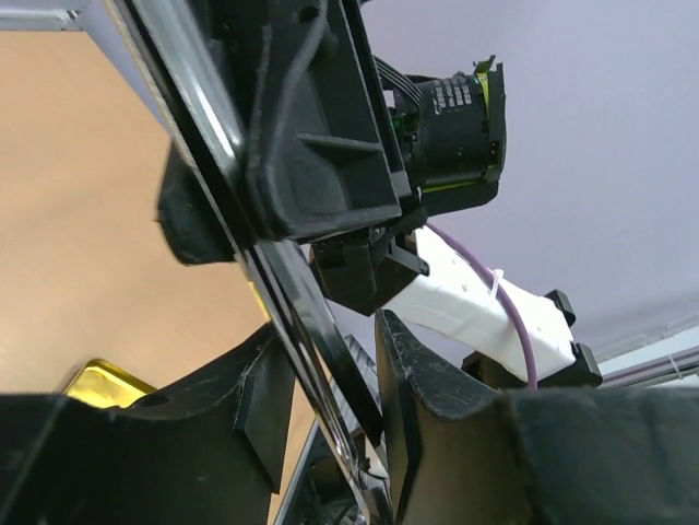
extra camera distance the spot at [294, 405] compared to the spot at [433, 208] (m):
0.437
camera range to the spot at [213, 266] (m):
0.681
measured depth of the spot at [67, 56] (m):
0.622
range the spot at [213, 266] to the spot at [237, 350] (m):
0.611
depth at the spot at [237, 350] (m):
0.102
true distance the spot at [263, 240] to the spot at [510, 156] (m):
0.674
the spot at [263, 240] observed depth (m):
0.088
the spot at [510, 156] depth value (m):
0.681
